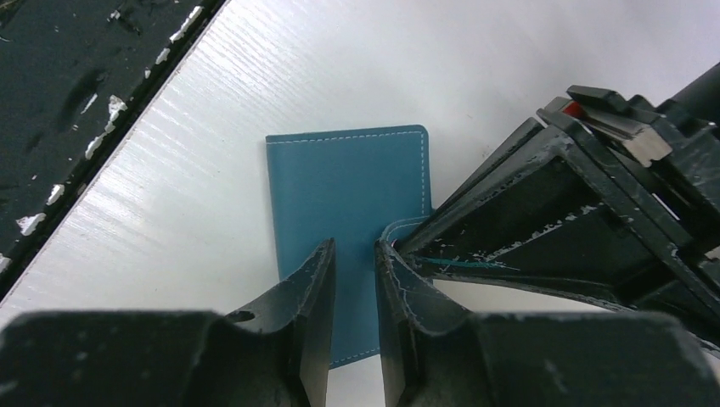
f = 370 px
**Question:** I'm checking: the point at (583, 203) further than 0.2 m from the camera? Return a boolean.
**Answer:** False

